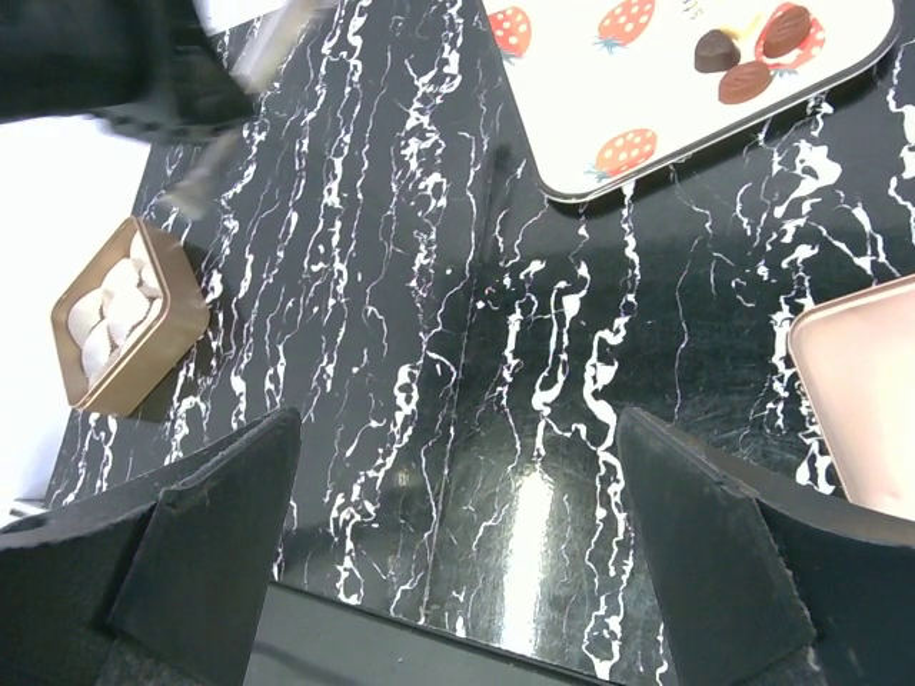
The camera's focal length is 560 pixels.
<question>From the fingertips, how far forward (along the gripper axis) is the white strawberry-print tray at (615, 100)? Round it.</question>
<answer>Roughly 0.37 meters.</answer>
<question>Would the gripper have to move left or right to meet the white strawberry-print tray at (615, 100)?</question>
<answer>Right.</answer>
